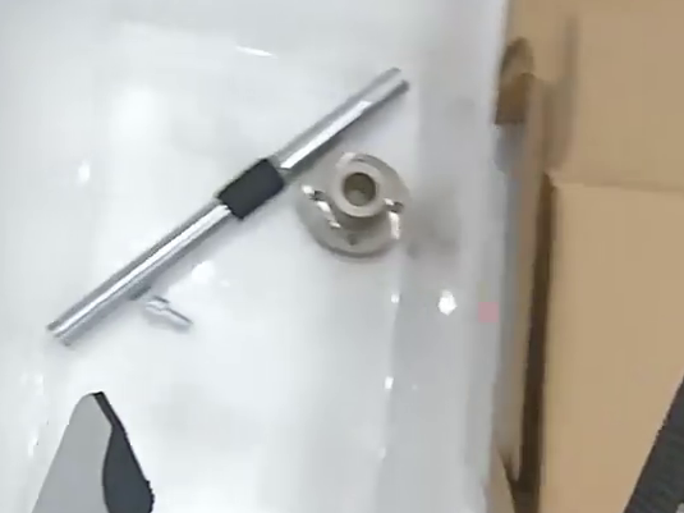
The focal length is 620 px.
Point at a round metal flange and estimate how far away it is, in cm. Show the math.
Pixel: (354, 209)
Opposite edges: (316, 239), (399, 176)
Apparent size = sqrt((399 - 316)**2 + (239 - 176)**2) = 104 px
Real size ~ 5.5 cm
Distance = focal length * real size / apparent size = 620 * 5.5 / 104 = 32.8 cm
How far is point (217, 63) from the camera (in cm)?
32.8
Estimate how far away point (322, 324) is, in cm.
32.3
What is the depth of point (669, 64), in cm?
24.7
